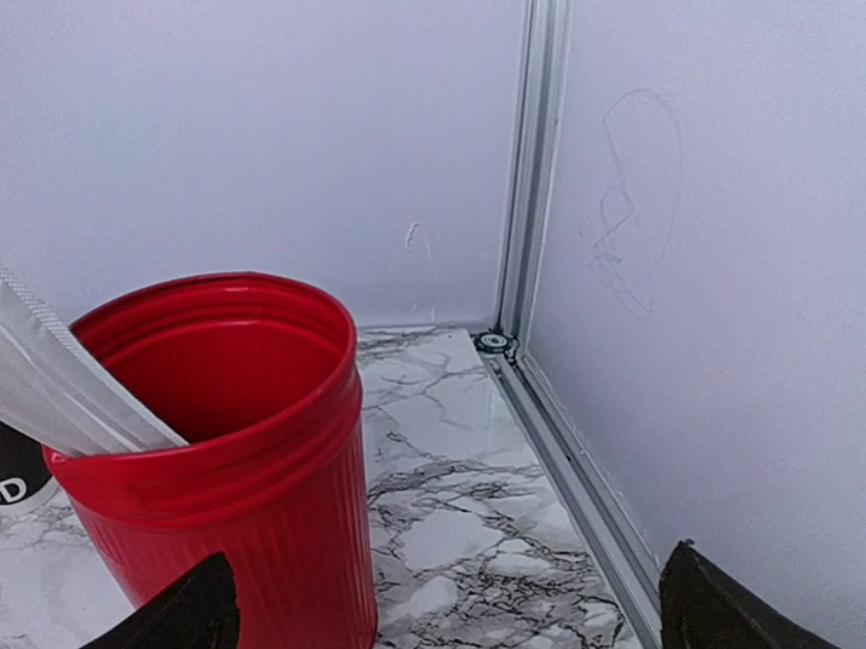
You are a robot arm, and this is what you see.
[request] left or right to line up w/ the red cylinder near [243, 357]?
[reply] I'm going with left.
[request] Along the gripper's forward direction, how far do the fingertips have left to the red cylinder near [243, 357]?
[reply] That'd be 106 millimetres.
